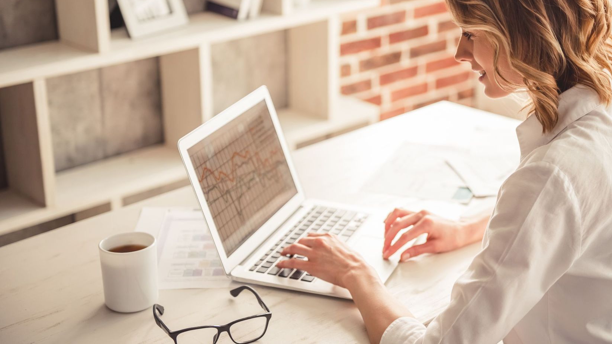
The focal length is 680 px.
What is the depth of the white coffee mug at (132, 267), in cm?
114.8
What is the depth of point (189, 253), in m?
1.357
